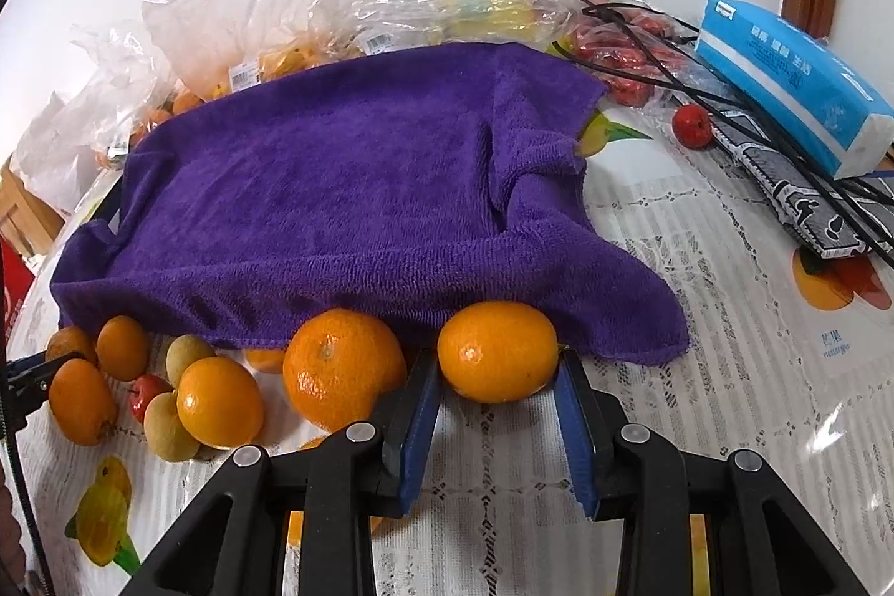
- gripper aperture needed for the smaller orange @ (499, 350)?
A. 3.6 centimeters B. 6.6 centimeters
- A.
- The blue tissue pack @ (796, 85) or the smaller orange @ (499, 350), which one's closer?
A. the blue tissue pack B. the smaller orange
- B.
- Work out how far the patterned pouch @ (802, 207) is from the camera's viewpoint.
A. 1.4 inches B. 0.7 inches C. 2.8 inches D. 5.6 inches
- D.
